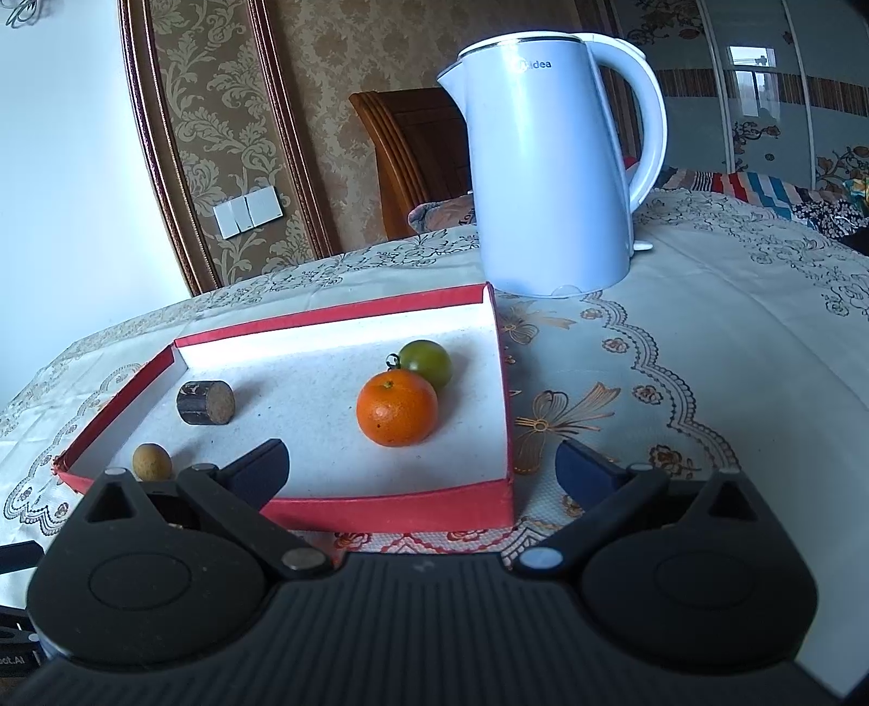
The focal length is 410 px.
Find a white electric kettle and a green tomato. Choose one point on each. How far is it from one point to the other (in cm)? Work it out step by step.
White electric kettle: pixel (556, 202), depth ~ 30.7 cm
Green tomato: pixel (427, 359), depth ~ 23.6 cm
Difference across the image ~ 16.5 cm
Depth difference = 30.7 - 23.6 = 7.1 cm
Straight-line distance = sqrt(difference across the image**2 + depth difference**2) = sqrt(16.5**2 + 7.1**2) = 18.0 cm
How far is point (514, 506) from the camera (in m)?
0.15
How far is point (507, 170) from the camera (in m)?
0.32
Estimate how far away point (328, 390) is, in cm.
27.6
